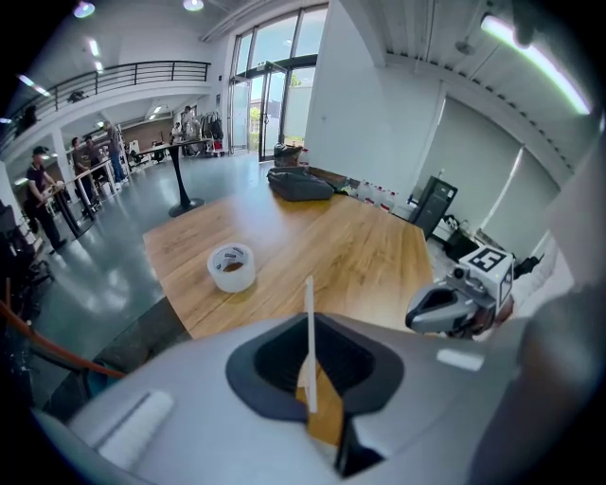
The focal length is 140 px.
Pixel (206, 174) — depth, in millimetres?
2543 mm or so.

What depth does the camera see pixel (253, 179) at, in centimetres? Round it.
About 250 cm.

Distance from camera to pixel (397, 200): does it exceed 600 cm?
nope

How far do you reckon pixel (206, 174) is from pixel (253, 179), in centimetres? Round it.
Close to 116 cm.

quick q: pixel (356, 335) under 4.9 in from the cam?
yep

